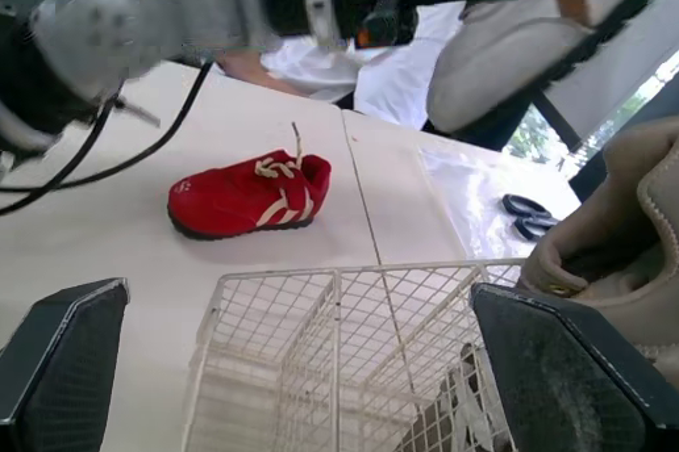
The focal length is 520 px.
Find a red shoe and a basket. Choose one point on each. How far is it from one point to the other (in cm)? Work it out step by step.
Red shoe: at (270, 192), depth ≈ 44.6 cm
Basket: at (399, 409), depth ≈ 38.7 cm
Gap in the image plane ≈ 19.8 cm
Depth gap = 44.6 − 38.7 = 5.9 cm
Distance = √(gap in the image plane² + depth gap²) = √(19.8² + 5.9²) = 20.7 cm
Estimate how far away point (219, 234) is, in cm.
44.0
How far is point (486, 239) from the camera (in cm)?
57.6
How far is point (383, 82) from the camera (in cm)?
86.6
